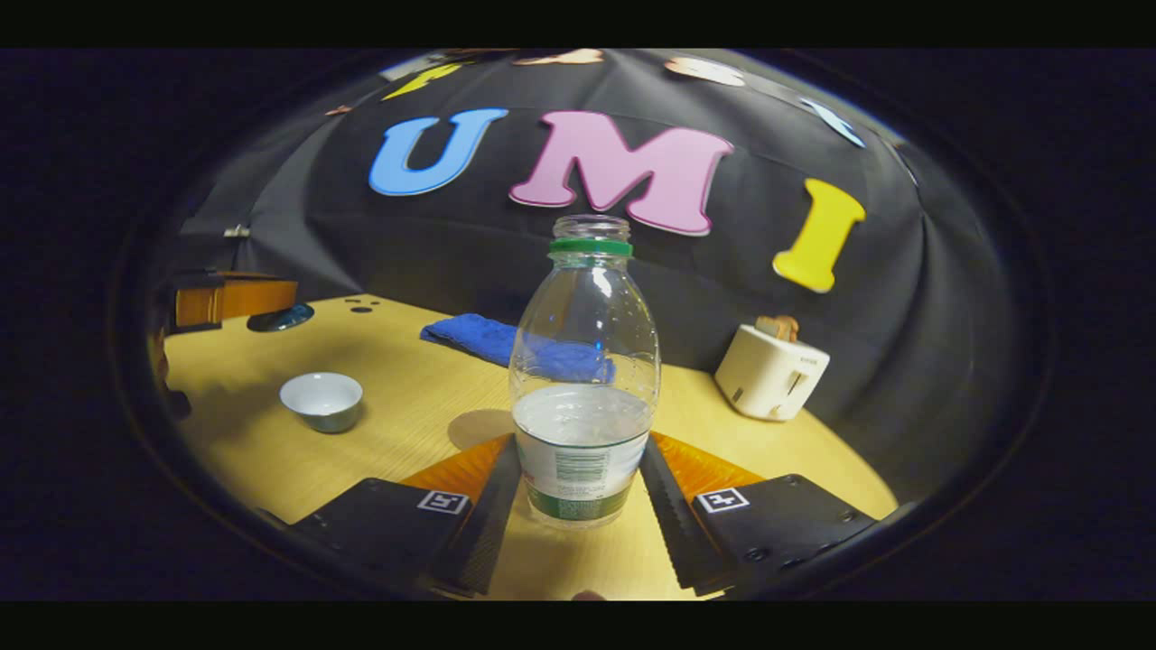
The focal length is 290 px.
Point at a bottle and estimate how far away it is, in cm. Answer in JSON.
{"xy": [583, 359], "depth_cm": 9.9}
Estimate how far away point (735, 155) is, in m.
0.426
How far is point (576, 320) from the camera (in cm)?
10.0
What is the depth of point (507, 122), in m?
0.420
